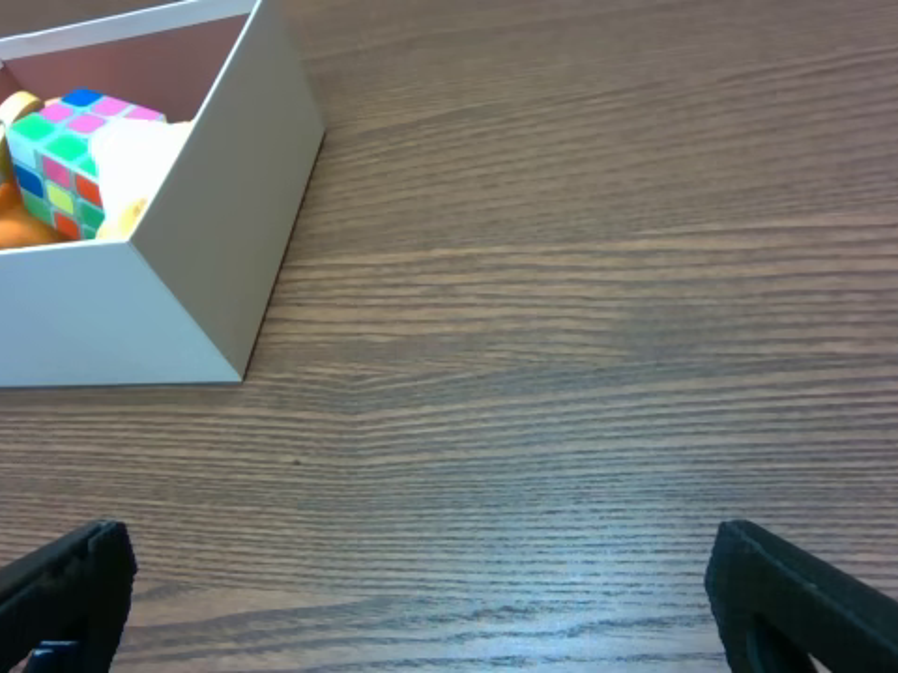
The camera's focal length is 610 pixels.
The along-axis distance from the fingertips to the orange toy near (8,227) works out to 22 centimeters.
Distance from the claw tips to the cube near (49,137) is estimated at 28 centimeters.
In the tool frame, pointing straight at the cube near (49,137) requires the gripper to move up.
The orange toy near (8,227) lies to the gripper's left.
